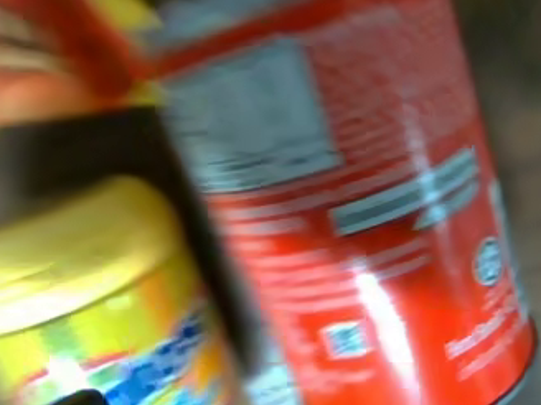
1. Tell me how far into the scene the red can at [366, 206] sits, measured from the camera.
Approx. 100 mm
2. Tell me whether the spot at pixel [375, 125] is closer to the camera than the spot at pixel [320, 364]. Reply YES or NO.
YES
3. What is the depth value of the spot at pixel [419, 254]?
Approx. 103 mm
